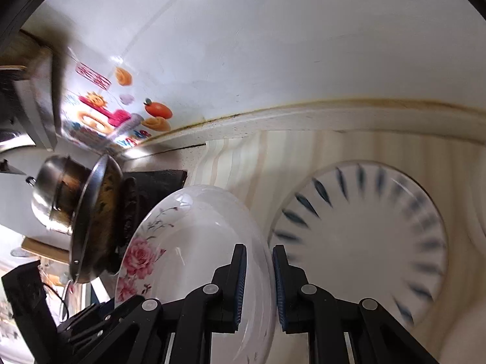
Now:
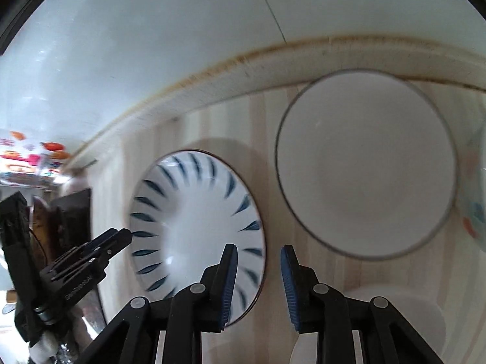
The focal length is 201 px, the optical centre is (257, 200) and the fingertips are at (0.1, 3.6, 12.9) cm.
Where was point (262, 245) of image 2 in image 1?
[443, 265]
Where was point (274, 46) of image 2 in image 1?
[453, 104]
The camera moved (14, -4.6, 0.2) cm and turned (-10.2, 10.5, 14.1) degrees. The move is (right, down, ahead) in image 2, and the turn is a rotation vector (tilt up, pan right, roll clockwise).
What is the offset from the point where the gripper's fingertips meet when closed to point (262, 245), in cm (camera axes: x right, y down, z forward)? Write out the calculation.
Match in image 1: (443, 265)
Lens distortion: too large to triangulate
Depth: about 17.1 cm
Right of the camera = (x - centre x) * depth / focal length = (262 - 257) * 17.1 / 201 = 0.4 cm
Down from the camera = (y - centre y) * depth / focal length = (245 - 200) * 17.1 / 201 = 3.8 cm
Offset = (right, down, depth) - fingertips = (0.4, 3.8, 17.1) - (0.1, 3.6, 12.9) = (0.3, 0.2, 4.2) cm
Would the fingertips close on that exact spot? no
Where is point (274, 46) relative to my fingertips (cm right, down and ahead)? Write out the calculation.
Match in image 1: (453, 104)
Lens distortion: too large to triangulate
Depth: about 11.4 cm
Right of the camera: about 1.2 cm
Down from the camera: about -11.1 cm
Offset = (right, down, depth) - fingertips = (1.2, -11.1, 11.4) - (0.1, 3.6, 12.9) = (1.1, -14.7, -1.5) cm
Would the fingertips close on that exact spot? no
